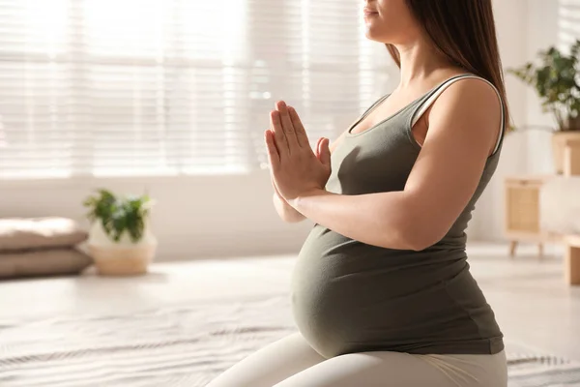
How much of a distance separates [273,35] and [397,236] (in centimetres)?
468

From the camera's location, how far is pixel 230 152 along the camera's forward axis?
5477 millimetres

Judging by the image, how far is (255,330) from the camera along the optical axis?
2986 millimetres

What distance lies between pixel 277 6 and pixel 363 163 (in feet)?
15.0

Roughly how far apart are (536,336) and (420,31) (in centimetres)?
199

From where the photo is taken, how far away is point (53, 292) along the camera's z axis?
390 cm

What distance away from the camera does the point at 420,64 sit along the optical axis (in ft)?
4.07

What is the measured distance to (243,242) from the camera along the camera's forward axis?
5.54m

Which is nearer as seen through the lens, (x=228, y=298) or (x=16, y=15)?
(x=228, y=298)

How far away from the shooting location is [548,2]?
5777mm

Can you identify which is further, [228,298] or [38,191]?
[38,191]

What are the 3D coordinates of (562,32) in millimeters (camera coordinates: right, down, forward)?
(1878, -1111, 5652)

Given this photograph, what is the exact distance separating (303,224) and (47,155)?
5.82 ft

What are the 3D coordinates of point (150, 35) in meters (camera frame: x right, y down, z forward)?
(-0.89, -1.01, 5.23)

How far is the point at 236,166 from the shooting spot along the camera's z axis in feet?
18.1

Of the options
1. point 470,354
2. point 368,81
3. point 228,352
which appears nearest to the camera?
point 470,354

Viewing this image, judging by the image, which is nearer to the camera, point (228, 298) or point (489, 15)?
point (489, 15)

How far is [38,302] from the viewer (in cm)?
363

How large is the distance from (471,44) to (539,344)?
6.11 ft

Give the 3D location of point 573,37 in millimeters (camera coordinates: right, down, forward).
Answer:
(1939, -1067, 5598)

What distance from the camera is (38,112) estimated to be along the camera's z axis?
16.3 ft

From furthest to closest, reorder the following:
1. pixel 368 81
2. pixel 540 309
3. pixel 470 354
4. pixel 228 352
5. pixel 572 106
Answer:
pixel 368 81
pixel 572 106
pixel 540 309
pixel 228 352
pixel 470 354

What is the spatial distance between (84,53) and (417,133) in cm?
427
